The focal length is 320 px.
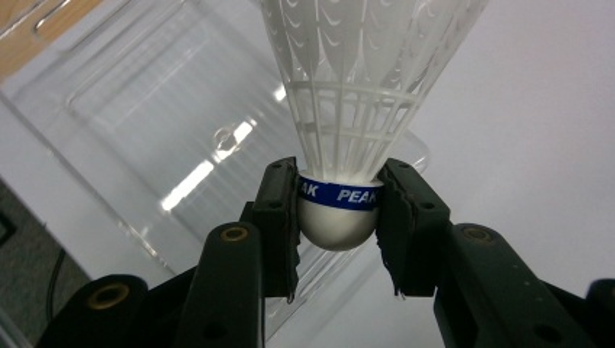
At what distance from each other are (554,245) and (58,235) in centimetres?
40.4

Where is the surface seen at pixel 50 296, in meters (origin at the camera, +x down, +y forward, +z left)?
(0.330, 0.844, 0.696)

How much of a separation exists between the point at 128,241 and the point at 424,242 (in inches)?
9.84

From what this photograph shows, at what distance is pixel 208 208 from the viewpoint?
10.09 inches

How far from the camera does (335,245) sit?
0.300ft

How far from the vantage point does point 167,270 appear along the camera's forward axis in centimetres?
24.9

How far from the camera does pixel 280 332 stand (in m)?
0.242

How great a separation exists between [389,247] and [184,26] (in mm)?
280

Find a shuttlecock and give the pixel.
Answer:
(348, 109)

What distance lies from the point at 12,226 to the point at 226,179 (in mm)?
975

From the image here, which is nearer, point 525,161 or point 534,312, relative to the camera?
point 534,312

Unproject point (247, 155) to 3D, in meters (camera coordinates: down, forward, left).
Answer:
(-0.015, 0.263, 0.050)

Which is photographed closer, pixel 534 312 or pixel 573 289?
pixel 534 312

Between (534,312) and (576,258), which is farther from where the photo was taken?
(576,258)

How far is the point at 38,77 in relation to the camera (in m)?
0.272

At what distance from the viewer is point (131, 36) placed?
10.97 inches

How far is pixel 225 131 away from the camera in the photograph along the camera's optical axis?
266 mm

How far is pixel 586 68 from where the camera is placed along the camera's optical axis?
281 millimetres
